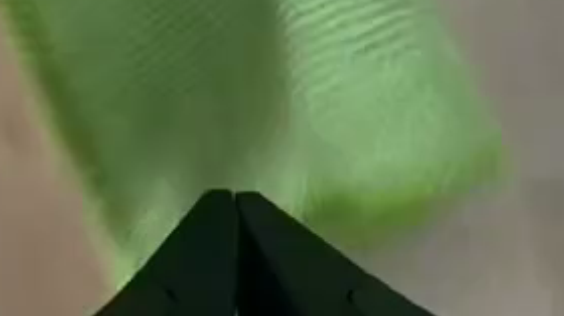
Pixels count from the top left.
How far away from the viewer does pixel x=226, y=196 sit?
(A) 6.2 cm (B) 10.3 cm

B

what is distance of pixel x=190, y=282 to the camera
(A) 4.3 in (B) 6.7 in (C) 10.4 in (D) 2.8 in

D

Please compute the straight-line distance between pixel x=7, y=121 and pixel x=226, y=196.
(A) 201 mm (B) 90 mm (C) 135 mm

B

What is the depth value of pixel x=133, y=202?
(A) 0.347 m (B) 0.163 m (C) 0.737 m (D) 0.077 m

B

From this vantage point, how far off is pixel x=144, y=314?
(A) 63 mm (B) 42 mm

A

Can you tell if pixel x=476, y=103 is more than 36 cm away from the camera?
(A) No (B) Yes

A

